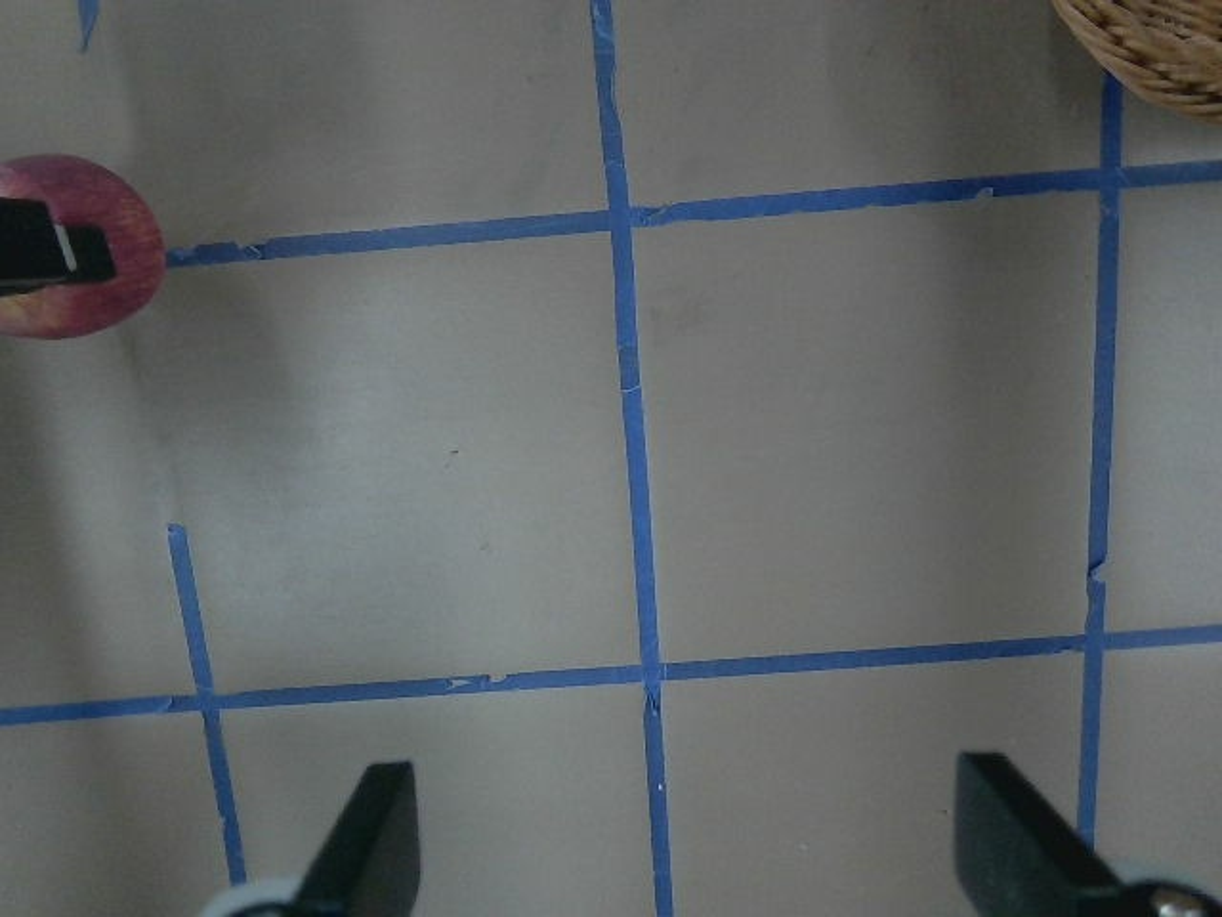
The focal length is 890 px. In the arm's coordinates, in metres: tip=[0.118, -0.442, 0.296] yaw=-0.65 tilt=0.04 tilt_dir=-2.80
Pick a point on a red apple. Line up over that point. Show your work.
Red apple: pixel (83, 195)
Where the gripper would land: (651, 487)
Gap right in the picture ≈ -0.238 m
Gap up in the picture ≈ 0.142 m
Picture right, in the arm's axes = (cos(yaw), sin(yaw)) = (cos(-0.65), sin(-0.65)) = (0.796, -0.605)
Picture up, in the arm's axes = (-sin(yaw), cos(yaw)) = (0.605, 0.796)
Move = gap right * picture right + gap up * picture up = -0.238 * (0.796, -0.605) + 0.142 * (0.605, 0.796) = (-0.104, 0.257) m
New position = tip + move = (0.118, -0.442) + (-0.104, 0.257) = (0.014, -0.185) m
Length of the move = sqrt((-0.104)^2 + 0.257^2) = 0.277 m
Lined up already (within 0.02 m)? 0.277 >= 0.02, so no
